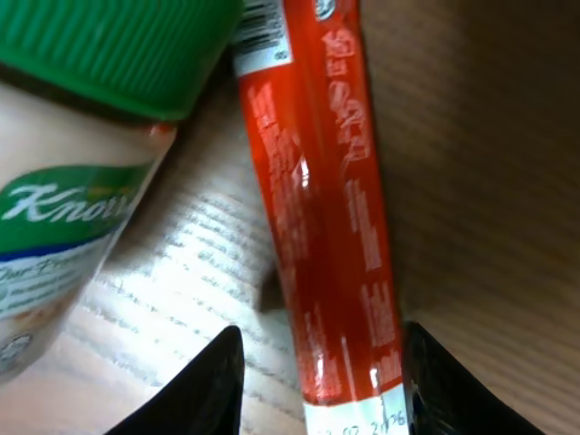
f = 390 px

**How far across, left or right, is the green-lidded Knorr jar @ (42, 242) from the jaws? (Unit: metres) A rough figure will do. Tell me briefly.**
That's 0.04 m to the left.

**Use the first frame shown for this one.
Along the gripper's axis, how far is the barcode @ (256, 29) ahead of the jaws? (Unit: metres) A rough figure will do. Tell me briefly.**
Around 0.02 m forward.

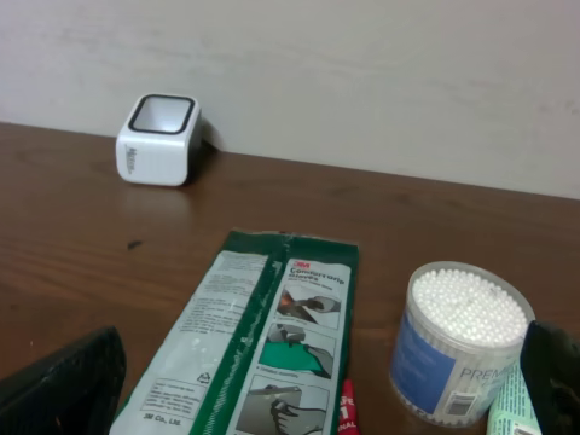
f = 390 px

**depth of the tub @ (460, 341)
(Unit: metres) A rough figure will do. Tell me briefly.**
Estimated at 0.23 m.

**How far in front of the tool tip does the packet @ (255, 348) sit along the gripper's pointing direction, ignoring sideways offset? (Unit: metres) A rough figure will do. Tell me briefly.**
Estimated 0.14 m.

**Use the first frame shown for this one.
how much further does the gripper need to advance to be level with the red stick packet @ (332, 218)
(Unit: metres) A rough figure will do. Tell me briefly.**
0.01 m.

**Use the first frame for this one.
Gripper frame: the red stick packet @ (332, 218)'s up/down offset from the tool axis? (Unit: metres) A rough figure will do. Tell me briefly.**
Target offset 0.03 m up.

